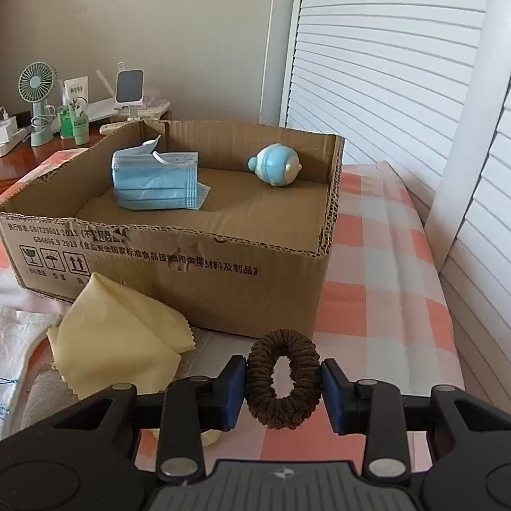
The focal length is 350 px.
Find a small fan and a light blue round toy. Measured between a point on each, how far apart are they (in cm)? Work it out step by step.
Small fan: at (37, 78), depth ≈ 57.3 cm
Light blue round toy: at (276, 165), depth ≈ 35.7 cm
Gap in the image plane ≈ 68.5 cm
Depth gap = 57.3 - 35.7 = 21.6 cm
Straight-line distance = sqrt(gap in the image plane^2 + depth gap^2) = sqrt(68.5^2 + 21.6^2) = 71.8 cm
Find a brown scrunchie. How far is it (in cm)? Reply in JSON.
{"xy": [276, 413], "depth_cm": 12.4}
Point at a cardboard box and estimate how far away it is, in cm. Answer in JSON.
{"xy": [242, 265], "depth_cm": 19.1}
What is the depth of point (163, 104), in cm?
81.3
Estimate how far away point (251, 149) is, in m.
0.394
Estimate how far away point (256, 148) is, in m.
0.392
